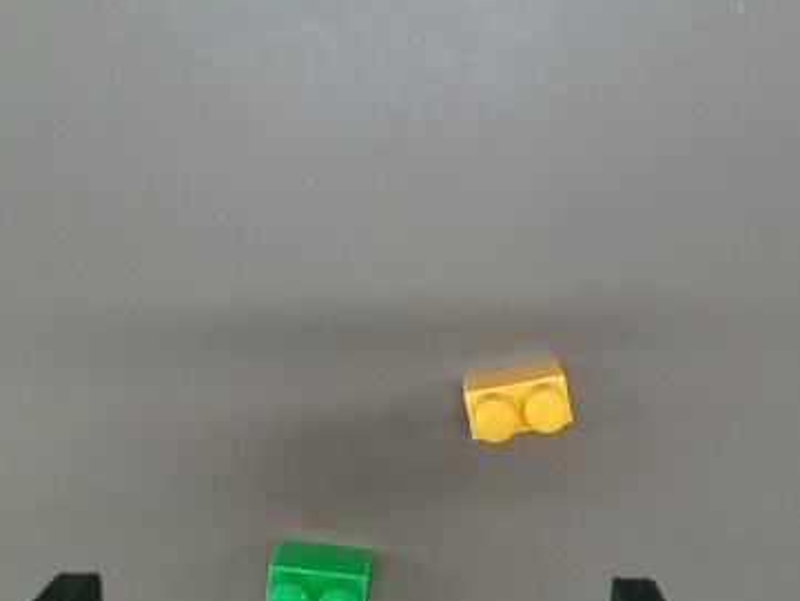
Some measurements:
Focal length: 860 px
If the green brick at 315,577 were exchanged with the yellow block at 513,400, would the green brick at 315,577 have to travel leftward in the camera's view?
no
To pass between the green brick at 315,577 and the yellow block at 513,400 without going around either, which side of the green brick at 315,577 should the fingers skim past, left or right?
right
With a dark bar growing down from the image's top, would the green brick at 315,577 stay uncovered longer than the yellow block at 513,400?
yes
